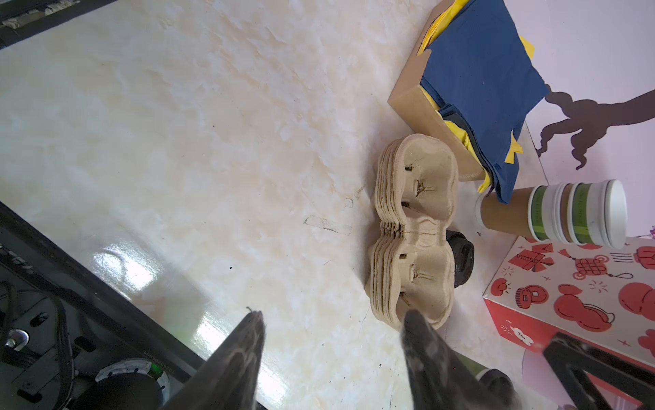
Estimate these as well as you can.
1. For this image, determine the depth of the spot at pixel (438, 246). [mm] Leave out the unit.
279
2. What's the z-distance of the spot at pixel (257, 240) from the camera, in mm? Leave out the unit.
257
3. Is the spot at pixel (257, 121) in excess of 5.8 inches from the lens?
Yes
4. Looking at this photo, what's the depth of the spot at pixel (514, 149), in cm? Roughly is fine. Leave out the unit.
37
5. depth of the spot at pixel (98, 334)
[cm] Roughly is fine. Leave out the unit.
21
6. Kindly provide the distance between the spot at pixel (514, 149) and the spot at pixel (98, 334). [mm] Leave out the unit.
564
